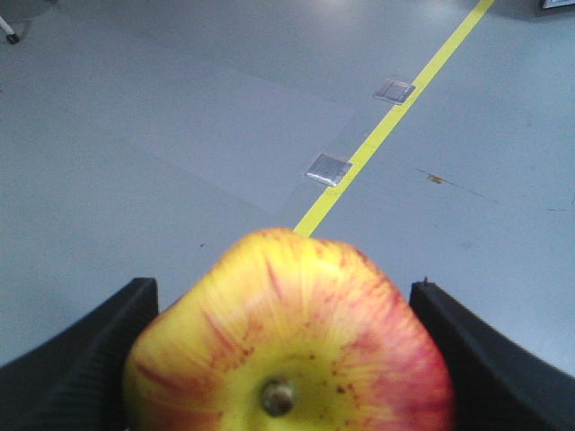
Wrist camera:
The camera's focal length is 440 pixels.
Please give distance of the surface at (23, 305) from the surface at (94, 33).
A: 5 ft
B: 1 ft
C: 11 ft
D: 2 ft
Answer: A
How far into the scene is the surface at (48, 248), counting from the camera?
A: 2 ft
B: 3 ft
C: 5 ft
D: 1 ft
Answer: C
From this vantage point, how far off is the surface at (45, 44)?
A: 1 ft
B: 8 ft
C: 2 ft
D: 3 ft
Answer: B
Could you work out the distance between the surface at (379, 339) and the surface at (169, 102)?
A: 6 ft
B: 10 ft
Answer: A
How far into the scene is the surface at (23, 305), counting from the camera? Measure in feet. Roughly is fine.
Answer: 4 ft.
